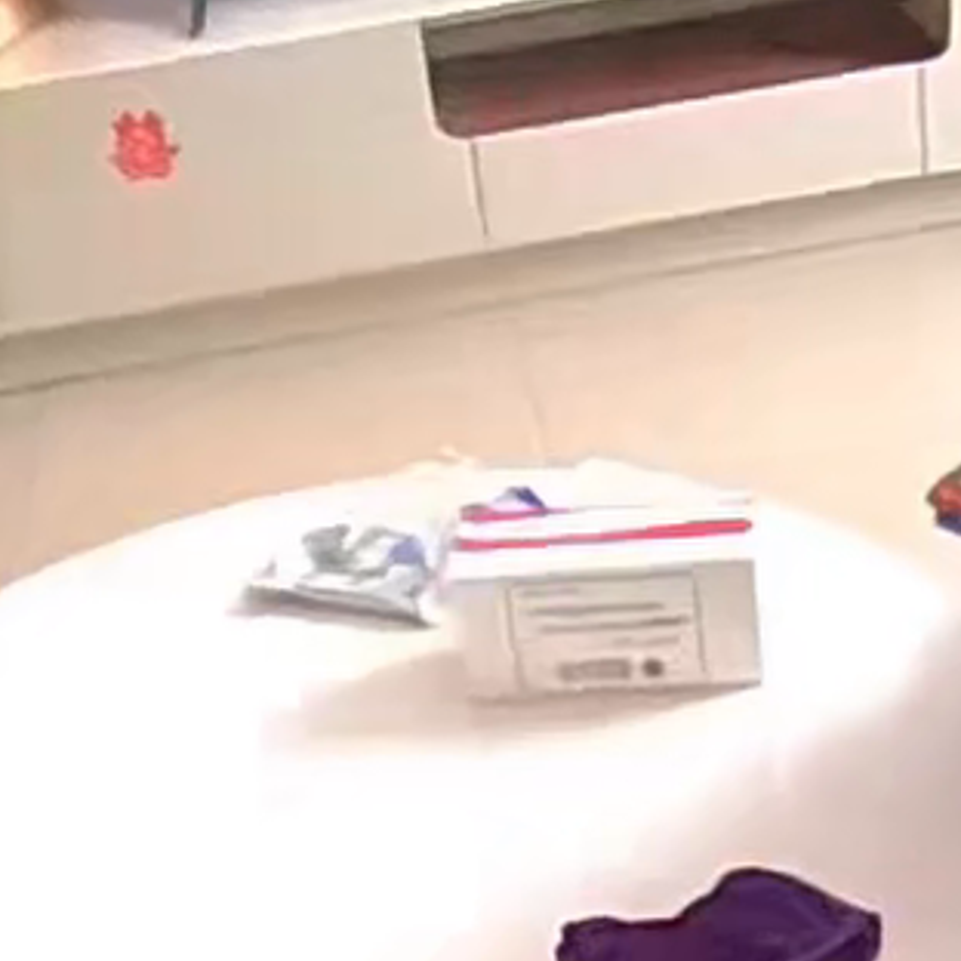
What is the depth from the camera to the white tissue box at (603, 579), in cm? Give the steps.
Edges: (440, 595), (757, 585)
Actual span across the line of sight ≈ 18.7 cm
Span in the image = √((757 - 440)² + (595 - 585)²) = 317 px
Focal length ≈ 2090 px
Distance = focal length · actual span / span in the image = 2090 · 18.7 / 317 = 123.3 cm
